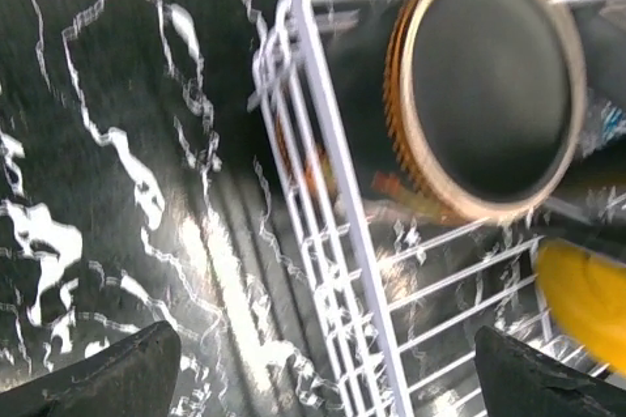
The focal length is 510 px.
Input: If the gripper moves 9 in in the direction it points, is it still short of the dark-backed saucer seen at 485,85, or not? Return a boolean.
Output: false
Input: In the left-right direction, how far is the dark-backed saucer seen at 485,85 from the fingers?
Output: Should be 6.0 cm right.
